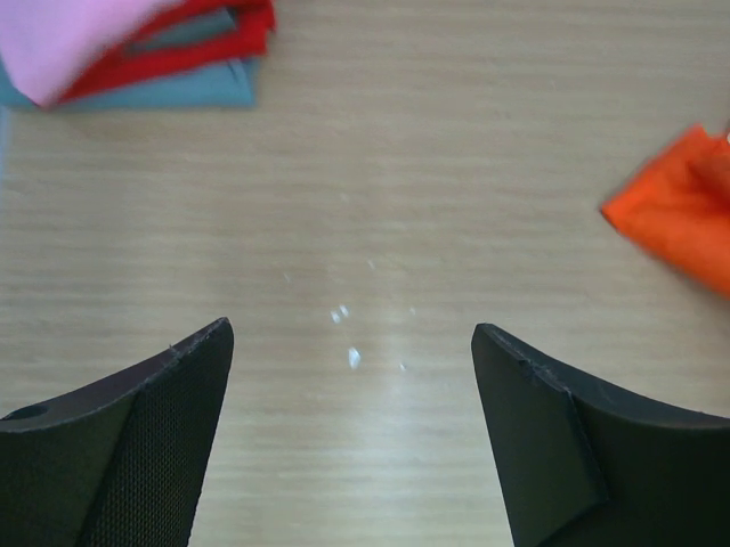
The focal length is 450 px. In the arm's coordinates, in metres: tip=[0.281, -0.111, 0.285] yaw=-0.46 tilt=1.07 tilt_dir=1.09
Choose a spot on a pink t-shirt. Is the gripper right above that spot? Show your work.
Pink t-shirt: at (51, 39)
Spot straight below the gripper: (344, 353)
Error right in the picture ≈ -0.228 m
Error up in the picture ≈ 0.232 m
Picture right, in the arm's axes = (cos(yaw), sin(yaw)) = (cos(-0.46), sin(-0.46)) = (0.896, -0.444)
Picture up, in the arm's axes = (-sin(yaw), cos(yaw)) = (0.444, 0.896)
Move = error right * picture right + error up * picture up = -0.228 * (0.896, -0.444) + 0.232 * (0.444, 0.896) = (-0.101, 0.309) m
New position = tip + move = (0.281, -0.111) + (-0.101, 0.309) = (0.180, 0.198) m
Length of the move = sqrt((-0.101)^2 + 0.309^2) = 0.325 m
Lined up (within 0.02 m)? 0.325 >= 0.02, so no
